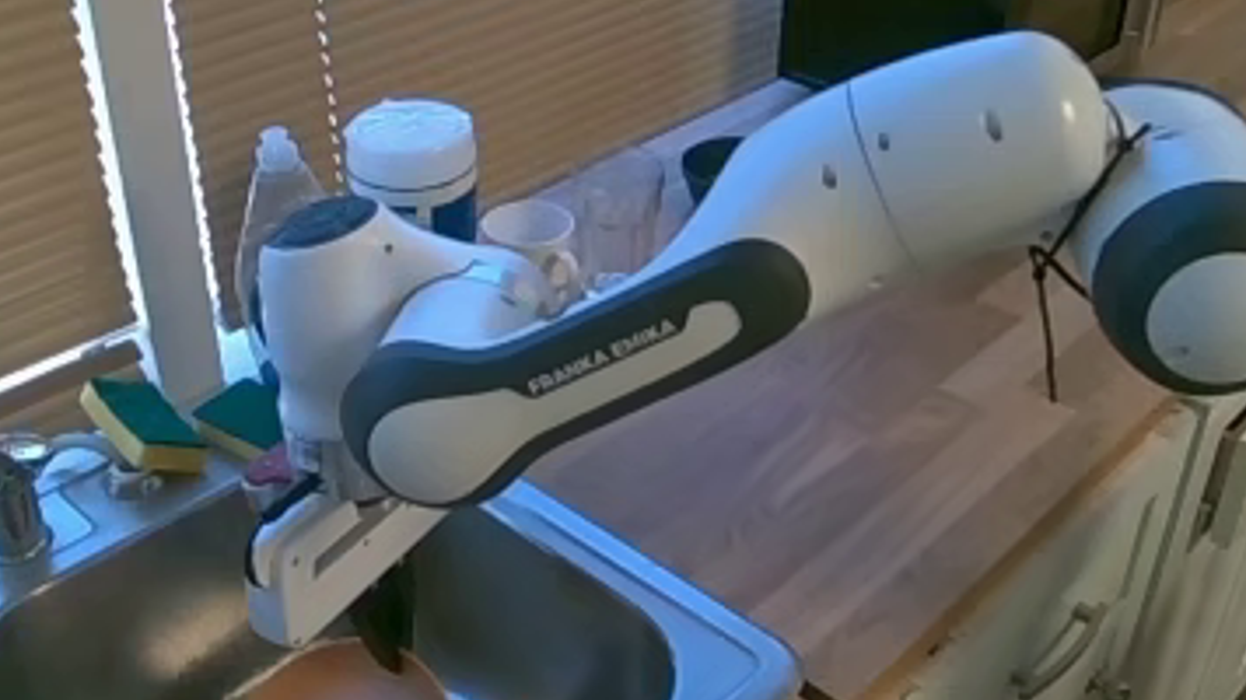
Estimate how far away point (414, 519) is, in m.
0.943
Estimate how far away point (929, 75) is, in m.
0.703
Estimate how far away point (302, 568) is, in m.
0.853
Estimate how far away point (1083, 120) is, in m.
0.680
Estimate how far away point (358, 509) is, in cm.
88.7
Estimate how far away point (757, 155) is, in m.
0.730
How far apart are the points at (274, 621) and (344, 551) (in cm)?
6.1
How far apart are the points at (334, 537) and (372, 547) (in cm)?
4.4
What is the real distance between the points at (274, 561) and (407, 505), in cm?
11.7
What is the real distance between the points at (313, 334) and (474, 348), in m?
0.122
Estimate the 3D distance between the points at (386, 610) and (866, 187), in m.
0.455
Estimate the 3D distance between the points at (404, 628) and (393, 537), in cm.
8.6
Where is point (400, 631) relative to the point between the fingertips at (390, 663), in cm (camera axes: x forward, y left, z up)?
-1.8, -0.9, 2.7
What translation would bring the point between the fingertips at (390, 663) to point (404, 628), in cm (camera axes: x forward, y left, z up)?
-1.5, -1.1, 2.8
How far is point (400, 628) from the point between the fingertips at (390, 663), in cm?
3.6
